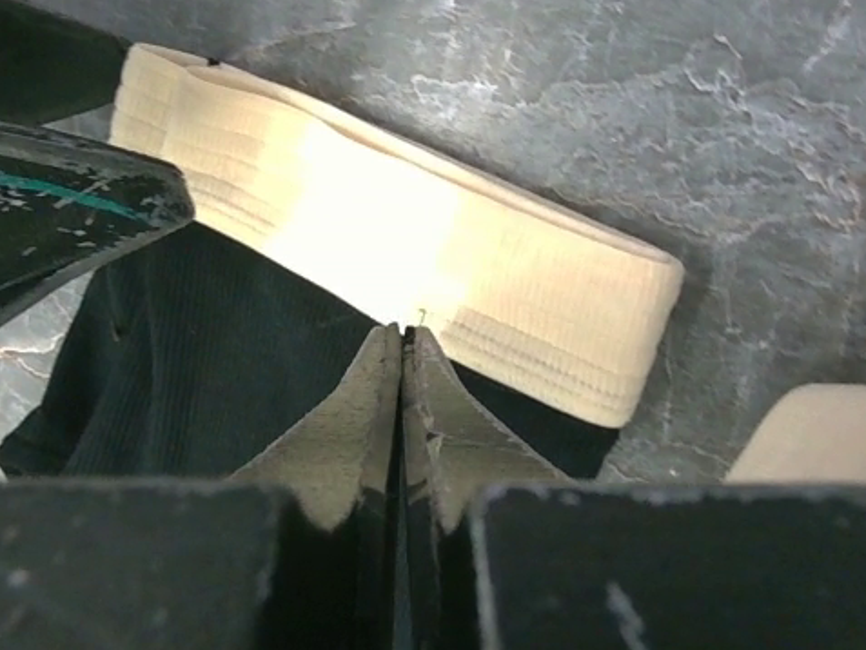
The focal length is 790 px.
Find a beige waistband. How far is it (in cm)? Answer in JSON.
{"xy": [454, 255], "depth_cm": 16.6}
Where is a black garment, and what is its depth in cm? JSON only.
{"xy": [207, 349], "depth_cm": 19.8}
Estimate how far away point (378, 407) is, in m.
0.100
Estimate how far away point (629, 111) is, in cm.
16.5
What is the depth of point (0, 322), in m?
0.150
